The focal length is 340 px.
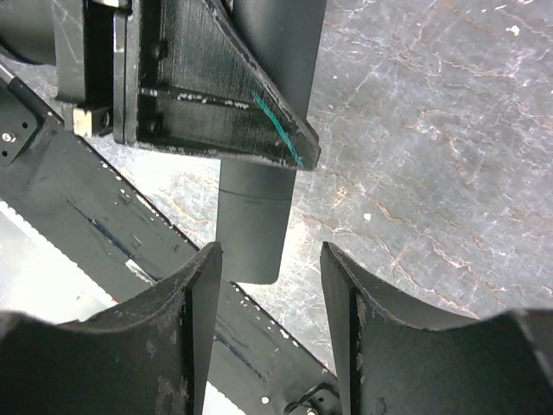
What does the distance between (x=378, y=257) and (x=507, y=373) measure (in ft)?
1.05

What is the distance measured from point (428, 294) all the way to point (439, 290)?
0.038ft

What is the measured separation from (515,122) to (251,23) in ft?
0.92

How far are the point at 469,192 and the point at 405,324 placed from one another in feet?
1.01

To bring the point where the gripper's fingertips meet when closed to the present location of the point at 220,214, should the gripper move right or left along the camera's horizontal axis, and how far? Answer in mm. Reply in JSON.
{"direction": "left", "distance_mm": 27}

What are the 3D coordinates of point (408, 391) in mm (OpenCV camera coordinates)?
(24, 33, 61)

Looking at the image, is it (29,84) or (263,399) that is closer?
(29,84)

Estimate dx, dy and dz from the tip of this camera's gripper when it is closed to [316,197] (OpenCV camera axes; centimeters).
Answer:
(4.4, -2.9, 18.8)

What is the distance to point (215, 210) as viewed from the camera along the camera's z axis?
351 mm

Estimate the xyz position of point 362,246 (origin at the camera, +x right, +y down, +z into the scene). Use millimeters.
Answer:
(89, 39, 344)

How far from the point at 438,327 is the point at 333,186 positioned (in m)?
0.28

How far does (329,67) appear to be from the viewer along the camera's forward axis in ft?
1.01

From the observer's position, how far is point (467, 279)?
340 mm

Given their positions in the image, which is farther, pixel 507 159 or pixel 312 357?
pixel 312 357

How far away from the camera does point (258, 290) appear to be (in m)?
0.37

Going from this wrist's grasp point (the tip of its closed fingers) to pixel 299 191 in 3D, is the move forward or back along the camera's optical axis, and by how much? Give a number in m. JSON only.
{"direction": "forward", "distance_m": 0.188}

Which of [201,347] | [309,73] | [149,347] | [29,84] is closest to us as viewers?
[149,347]

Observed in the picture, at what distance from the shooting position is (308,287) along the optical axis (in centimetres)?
36.0

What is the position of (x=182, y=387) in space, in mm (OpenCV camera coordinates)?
(-23, 45, 84)

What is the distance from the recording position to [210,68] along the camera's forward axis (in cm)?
13.9

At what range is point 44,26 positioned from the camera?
0.12m

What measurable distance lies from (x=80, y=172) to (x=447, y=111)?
37.0 centimetres

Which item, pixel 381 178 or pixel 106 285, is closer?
pixel 381 178

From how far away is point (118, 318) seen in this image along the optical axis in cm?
7.1

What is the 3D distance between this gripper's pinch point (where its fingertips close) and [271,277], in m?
0.05

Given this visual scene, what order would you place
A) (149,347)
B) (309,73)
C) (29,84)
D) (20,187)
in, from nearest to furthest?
(149,347) < (309,73) < (29,84) < (20,187)

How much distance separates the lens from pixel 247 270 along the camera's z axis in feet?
0.62
